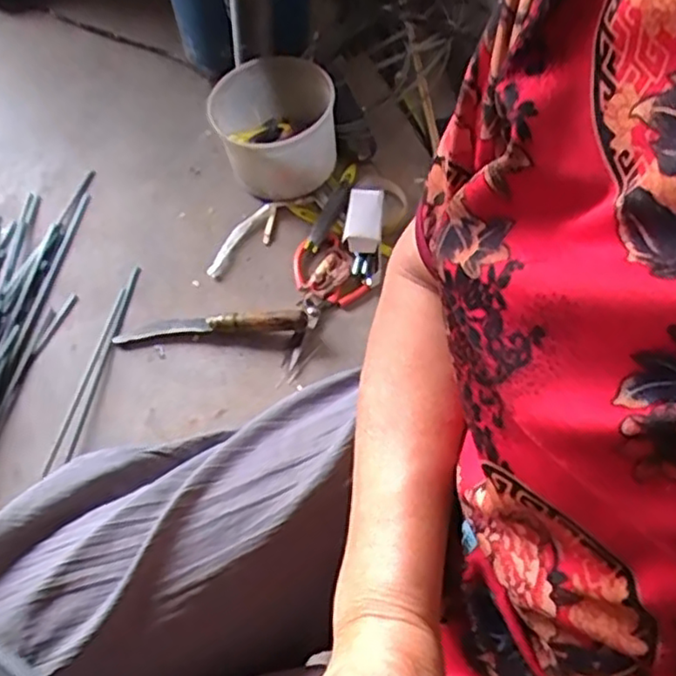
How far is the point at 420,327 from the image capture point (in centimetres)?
37.8

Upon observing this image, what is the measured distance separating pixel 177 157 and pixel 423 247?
0.720 meters

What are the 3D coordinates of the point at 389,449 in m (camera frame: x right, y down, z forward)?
(0.026, 0.056, 0.351)

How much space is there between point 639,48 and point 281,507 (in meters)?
0.283

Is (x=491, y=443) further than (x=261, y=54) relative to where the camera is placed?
No

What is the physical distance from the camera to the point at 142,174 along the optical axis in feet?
3.210

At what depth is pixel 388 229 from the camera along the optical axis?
3.066 feet

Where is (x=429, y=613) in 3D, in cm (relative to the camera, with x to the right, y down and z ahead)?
(4.0, 12.1, 30.4)

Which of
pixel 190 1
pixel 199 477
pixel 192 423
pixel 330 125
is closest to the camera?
pixel 199 477

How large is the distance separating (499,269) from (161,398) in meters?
0.623

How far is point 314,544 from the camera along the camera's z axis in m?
0.403

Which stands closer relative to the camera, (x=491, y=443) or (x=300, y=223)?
(x=491, y=443)

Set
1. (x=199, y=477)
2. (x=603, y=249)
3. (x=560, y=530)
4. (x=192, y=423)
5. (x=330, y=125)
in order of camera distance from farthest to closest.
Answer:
(x=330, y=125), (x=192, y=423), (x=199, y=477), (x=560, y=530), (x=603, y=249)

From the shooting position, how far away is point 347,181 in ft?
3.163

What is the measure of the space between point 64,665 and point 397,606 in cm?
17.3

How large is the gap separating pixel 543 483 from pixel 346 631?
4.89 inches

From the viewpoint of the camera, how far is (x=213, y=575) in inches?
14.61

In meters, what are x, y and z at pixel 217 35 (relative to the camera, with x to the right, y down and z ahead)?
(-0.190, -0.477, 1.087)

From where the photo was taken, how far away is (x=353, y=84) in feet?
3.158

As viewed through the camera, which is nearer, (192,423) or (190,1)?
(192,423)

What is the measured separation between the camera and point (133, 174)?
0.979 metres

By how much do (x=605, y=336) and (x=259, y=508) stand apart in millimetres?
236

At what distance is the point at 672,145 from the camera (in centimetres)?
21.1
